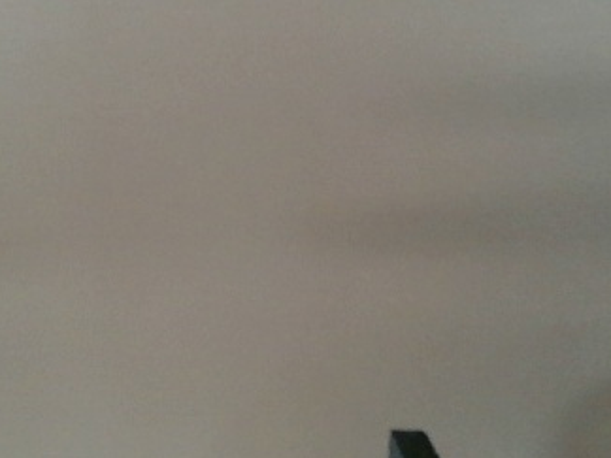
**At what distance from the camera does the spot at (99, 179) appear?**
51.6 cm

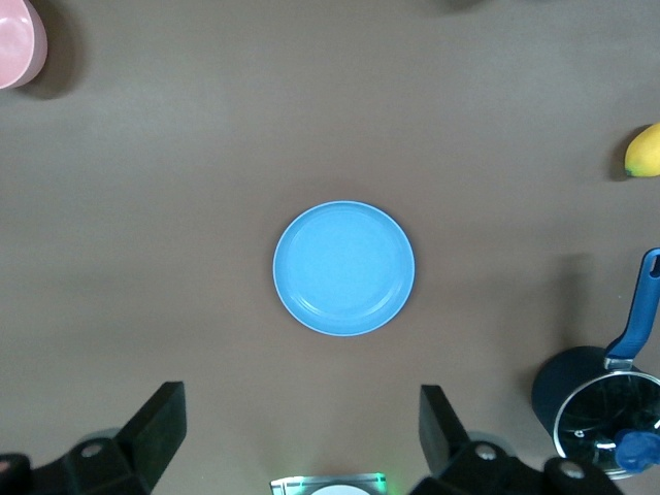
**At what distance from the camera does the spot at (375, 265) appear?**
57.0 cm

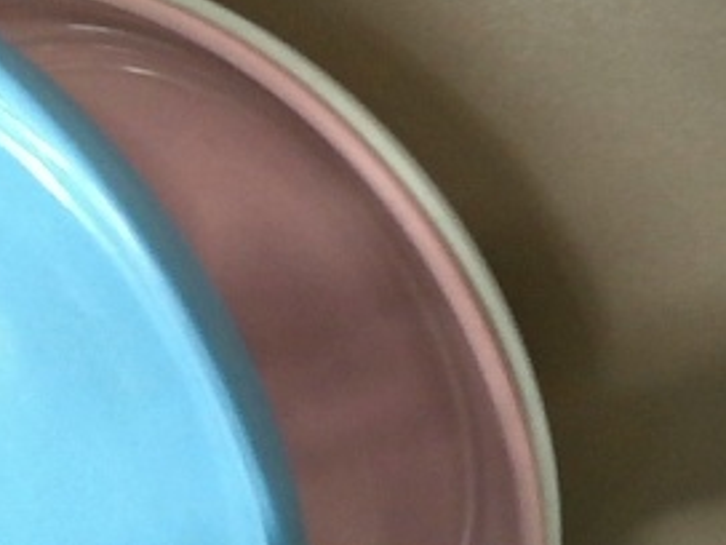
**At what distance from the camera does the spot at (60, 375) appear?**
18.4 cm

